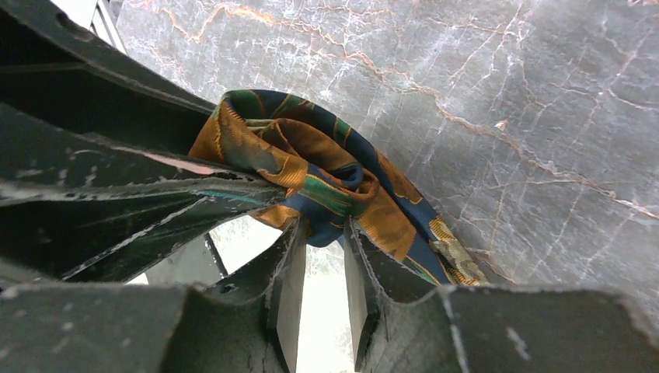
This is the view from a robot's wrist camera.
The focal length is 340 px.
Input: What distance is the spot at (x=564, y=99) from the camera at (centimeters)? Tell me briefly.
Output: Roughly 13.1 cm.
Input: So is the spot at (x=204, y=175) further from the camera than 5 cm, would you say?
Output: yes
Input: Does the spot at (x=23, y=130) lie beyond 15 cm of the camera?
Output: no
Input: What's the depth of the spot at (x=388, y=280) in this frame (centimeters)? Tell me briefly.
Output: About 8.1 cm from the camera.
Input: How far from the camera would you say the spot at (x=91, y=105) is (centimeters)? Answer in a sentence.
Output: I'd estimate 10.3 cm.
